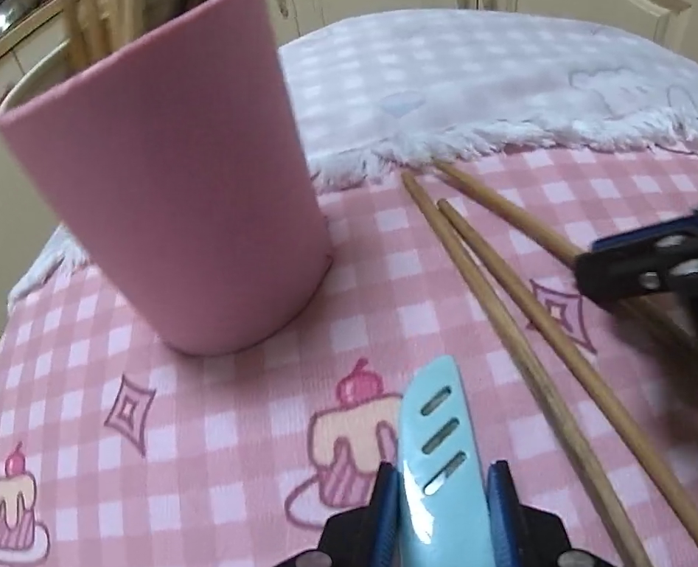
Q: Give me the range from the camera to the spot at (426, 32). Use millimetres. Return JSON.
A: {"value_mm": 291}
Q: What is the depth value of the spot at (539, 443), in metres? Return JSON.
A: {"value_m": 0.119}
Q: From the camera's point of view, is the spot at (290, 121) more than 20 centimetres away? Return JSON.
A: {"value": false}
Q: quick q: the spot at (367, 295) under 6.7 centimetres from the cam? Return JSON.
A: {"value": false}
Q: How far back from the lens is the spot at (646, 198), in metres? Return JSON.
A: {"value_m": 0.171}
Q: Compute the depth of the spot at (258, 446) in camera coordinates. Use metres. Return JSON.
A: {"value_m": 0.135}
